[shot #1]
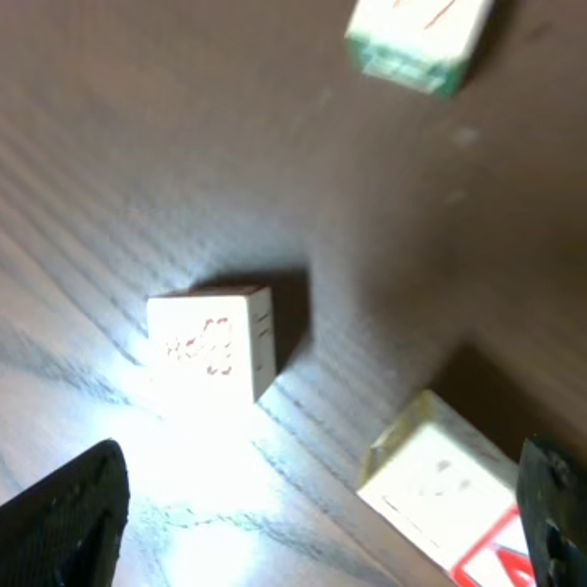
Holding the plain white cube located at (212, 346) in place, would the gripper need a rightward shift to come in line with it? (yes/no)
No
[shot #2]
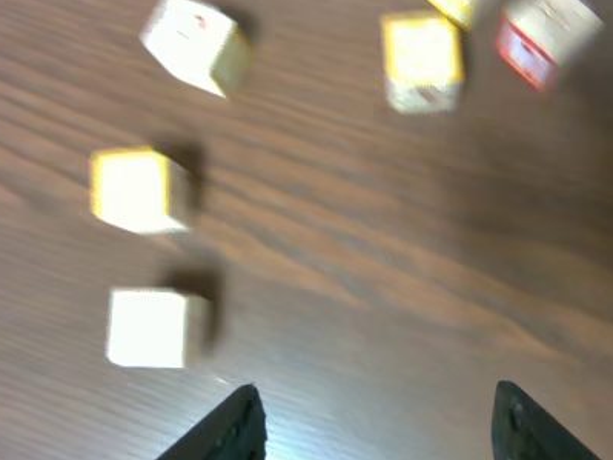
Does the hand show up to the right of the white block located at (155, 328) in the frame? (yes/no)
Yes
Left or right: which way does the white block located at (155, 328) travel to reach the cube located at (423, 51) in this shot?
Right
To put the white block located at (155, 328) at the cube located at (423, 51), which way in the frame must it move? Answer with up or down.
Up
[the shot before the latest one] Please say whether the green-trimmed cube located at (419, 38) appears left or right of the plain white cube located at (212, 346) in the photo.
Right
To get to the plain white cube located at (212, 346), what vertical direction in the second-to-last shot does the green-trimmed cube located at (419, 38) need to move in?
Down
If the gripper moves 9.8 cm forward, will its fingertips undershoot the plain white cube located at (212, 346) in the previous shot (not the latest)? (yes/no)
No
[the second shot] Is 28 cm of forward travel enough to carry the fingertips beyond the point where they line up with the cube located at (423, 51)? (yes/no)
Yes
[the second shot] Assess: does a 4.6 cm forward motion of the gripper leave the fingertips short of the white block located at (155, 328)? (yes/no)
Yes
